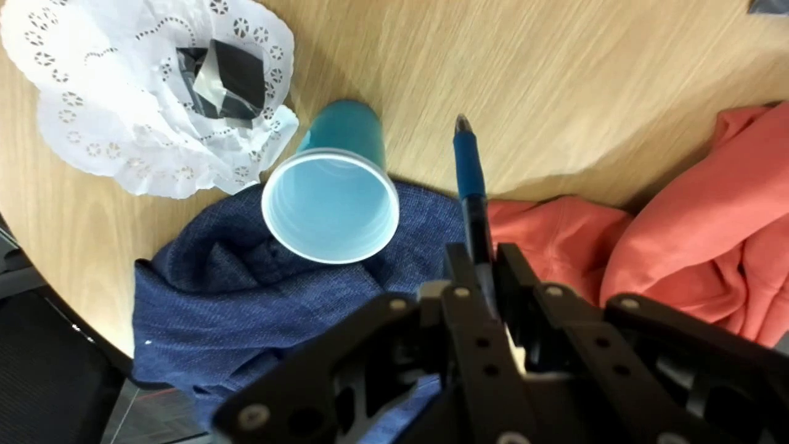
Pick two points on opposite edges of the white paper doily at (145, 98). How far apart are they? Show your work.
Physical size ~ 19.1 cm
Opposite edges: (40, 98), (284, 98)
Size in pixels = 284 - 40 = 244 px
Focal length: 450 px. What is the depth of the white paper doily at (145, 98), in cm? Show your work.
Depth = focal length * physical size / size in pixels = 450 * 19.1 / 244 = 35.2 cm
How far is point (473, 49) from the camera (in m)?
0.373
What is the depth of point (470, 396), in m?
0.080
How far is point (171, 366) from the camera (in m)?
0.483
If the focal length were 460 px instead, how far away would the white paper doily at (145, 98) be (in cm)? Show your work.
Depth = focal length * physical size / size in pixels = 460 * 19.1 / 244 = 36.0 cm
